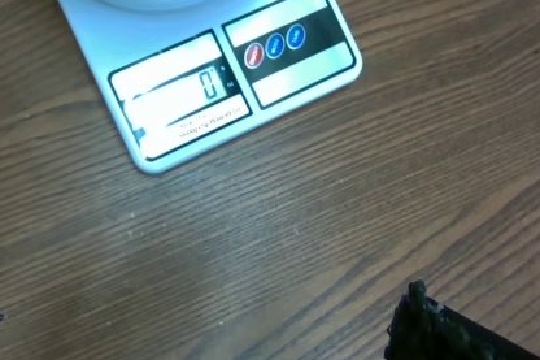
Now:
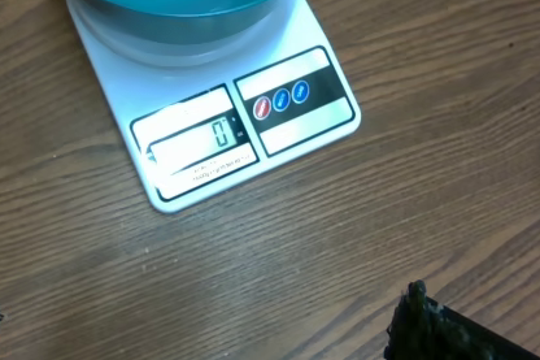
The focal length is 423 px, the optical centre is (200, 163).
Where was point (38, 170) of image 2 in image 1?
[9, 132]
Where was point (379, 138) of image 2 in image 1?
[382, 87]
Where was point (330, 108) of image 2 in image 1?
[328, 54]
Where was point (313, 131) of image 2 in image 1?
[310, 80]
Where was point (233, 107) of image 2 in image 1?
[221, 55]
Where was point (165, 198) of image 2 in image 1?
[150, 157]
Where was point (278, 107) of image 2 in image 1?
[271, 54]
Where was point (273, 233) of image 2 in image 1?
[269, 192]
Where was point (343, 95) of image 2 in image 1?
[342, 39]
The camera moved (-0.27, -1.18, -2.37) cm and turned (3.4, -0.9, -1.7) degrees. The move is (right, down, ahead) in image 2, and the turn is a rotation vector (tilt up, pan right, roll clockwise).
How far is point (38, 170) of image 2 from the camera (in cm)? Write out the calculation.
In image 1: (9, 132)
Lens distortion: small
Without the rotation = (9, 132) rotated by (-3.4, 0.9, 1.7) degrees = (18, 152)
Shift in x = 18 - 38 = -20 px
Pixels from centre = 18 - 200 = -182 px
Depth = (focal length * move right - pixels from centre * move ahead) / shift = (423 * (-0.27) - (-182) * (-2.37)) / (-20) = (-114.21 - 431.34) / (-20) = -545.55 / (-20) = 27.3 cm
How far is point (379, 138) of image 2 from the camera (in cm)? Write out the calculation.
In image 1: (382, 87)
Lens distortion: small
Without the rotation = (382, 87) rotated by (-3.4, 0.9, 1.7) degrees = (390, 118)
Shift in y = 118 - 138 = -20 px
Pixels from centre = 118 - 163 = -45 px
Depth = (focal length * move down - pixels from centre * move ahead) / shift = (423 * (-1.18) - (-45) * (-2.37)) / (-20) = (-499.14 - 106.65) / (-20) = -605.79 / (-20) = 30.3 cm
